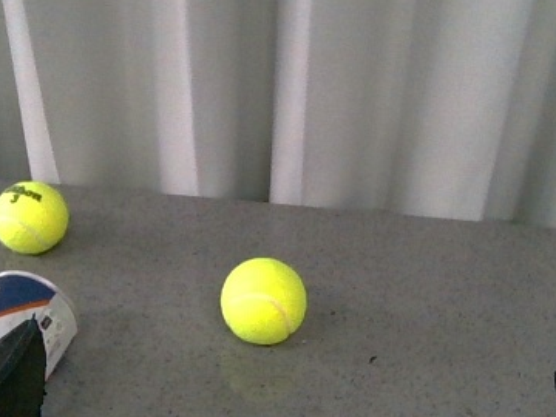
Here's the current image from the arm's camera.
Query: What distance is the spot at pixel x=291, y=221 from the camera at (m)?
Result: It's 0.663 m away.
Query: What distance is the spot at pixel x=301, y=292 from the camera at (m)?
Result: It's 0.486 m away.
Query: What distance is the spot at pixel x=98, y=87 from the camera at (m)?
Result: It's 0.666 m away.
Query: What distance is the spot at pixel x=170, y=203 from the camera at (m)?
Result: It's 0.684 m away.
